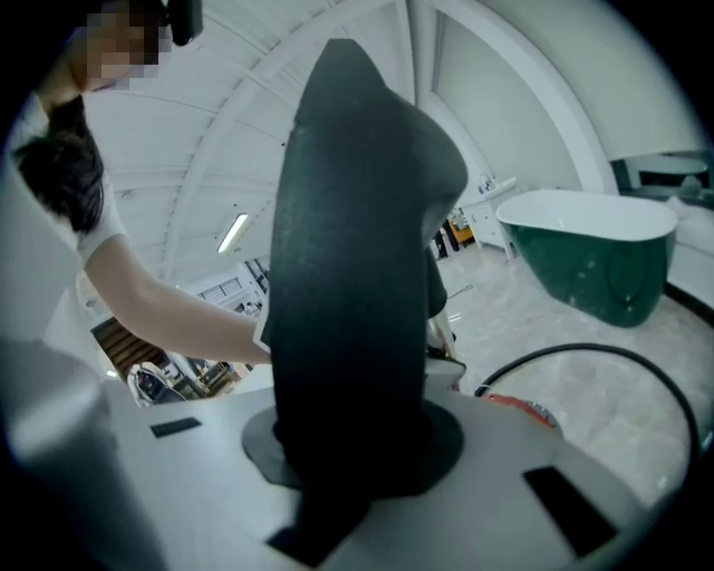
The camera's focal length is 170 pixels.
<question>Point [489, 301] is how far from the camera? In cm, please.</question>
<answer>around 123.7 cm</answer>
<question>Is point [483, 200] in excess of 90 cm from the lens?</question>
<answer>yes</answer>
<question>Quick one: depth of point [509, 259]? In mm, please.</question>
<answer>around 1522 mm</answer>
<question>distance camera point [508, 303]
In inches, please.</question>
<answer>around 41.7 in</answer>
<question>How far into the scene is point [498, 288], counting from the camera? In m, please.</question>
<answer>around 1.293 m</answer>
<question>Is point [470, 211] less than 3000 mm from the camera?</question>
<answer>yes</answer>
